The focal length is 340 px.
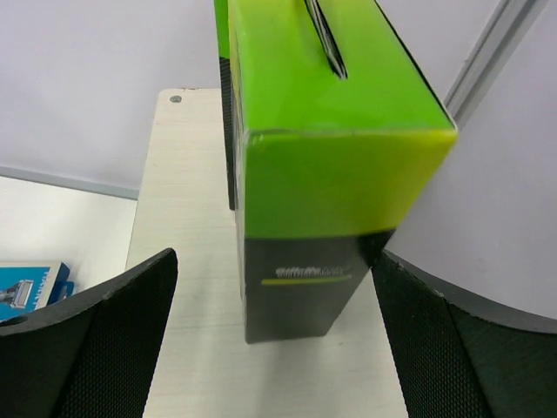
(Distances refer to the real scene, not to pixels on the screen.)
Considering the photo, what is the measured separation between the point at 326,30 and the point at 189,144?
0.793 feet

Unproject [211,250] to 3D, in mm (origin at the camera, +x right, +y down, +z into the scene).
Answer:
(-49, 31, 257)

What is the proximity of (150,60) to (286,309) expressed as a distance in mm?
444

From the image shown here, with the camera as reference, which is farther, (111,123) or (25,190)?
(25,190)

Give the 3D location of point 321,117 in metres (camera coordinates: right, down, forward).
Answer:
(0.011, -0.022, 0.080)

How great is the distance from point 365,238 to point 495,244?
0.983 feet

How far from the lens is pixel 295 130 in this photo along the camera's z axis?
0.254 ft

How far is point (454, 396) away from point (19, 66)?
0.678 meters

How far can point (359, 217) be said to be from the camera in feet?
0.356

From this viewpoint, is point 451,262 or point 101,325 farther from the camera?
point 451,262

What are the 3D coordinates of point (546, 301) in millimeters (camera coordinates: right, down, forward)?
(217, 74, 272)

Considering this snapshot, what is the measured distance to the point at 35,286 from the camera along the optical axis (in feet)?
1.801

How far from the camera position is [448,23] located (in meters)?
0.383

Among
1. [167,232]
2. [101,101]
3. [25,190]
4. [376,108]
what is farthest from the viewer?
[25,190]

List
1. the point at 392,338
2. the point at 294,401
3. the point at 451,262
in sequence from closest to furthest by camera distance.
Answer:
the point at 392,338 < the point at 294,401 < the point at 451,262

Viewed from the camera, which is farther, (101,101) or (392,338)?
(101,101)

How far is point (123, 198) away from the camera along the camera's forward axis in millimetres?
705

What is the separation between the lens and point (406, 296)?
0.361 feet

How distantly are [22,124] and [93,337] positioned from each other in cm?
71.5

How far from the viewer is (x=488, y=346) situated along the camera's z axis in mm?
68

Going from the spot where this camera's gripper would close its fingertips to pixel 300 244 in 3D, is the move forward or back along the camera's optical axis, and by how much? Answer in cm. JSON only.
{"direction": "back", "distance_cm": 3.0}

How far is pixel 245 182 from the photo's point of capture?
89 millimetres

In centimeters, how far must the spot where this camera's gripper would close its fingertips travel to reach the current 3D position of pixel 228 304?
10.2

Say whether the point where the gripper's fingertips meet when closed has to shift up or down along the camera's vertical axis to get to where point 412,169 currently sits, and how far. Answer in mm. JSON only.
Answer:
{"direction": "up", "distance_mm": 31}

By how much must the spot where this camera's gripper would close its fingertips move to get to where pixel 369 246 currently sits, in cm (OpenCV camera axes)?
(3.6, -0.7, -2.2)

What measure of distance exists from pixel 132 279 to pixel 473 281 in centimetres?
38.2

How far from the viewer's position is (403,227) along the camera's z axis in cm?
61.6
